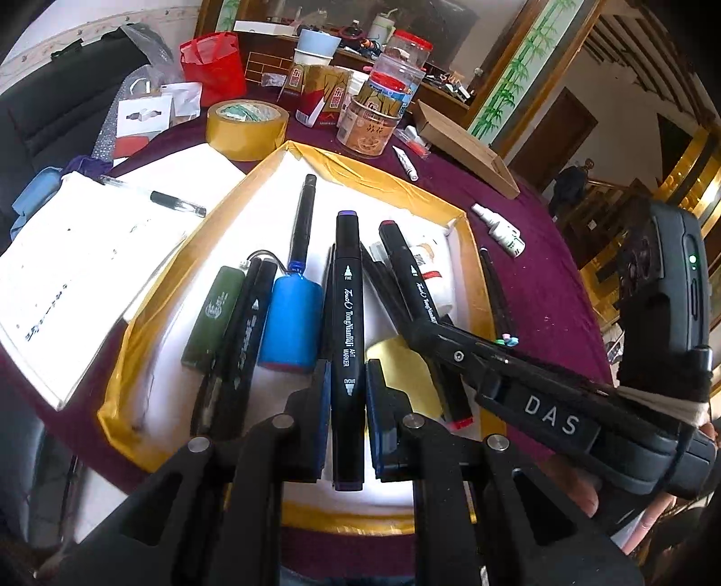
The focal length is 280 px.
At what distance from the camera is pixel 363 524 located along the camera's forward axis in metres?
0.100

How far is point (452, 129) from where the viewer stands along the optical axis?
0.634 metres

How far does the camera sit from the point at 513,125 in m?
1.022

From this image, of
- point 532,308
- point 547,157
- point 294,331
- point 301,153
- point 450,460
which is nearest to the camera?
point 450,460

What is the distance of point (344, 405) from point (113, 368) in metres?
0.148

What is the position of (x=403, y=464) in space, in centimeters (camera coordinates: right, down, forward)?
(1.6, 4.7, 6.6)

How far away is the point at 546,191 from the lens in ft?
11.883

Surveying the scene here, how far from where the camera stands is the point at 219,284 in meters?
0.177

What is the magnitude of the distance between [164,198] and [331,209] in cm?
17.0

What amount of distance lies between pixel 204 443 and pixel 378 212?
29.0cm

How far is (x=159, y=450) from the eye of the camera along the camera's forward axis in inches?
4.34

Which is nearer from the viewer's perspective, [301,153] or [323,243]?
[323,243]

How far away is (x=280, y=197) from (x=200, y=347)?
17.3 centimetres

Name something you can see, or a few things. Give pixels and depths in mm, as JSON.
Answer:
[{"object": "green lighter-like block", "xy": [212, 316], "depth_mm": 161}, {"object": "purple-capped marker", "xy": [347, 325], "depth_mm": 125}, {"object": "yellow-rimmed tray", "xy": [451, 212], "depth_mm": 308}, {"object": "blue cylinder", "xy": [291, 329], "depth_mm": 170}]

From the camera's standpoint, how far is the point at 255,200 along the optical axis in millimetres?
245

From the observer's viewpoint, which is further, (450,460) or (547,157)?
(547,157)

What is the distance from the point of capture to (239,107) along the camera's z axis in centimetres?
29.7

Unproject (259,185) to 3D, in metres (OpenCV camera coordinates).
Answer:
(-0.085, -0.109, 0.248)
